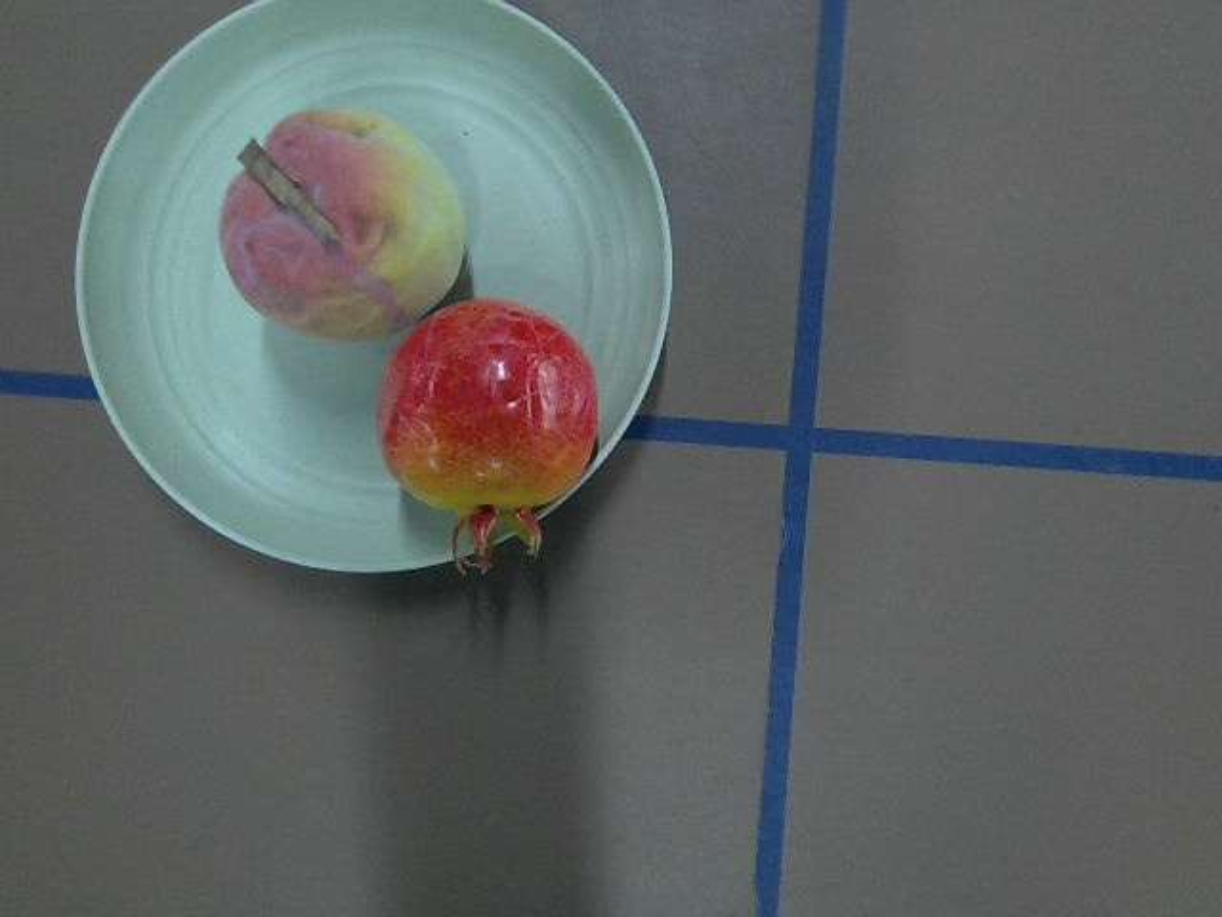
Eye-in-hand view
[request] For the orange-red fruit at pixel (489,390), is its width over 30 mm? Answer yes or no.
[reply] yes
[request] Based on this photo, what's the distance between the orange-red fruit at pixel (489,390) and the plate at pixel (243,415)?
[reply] about 132 mm
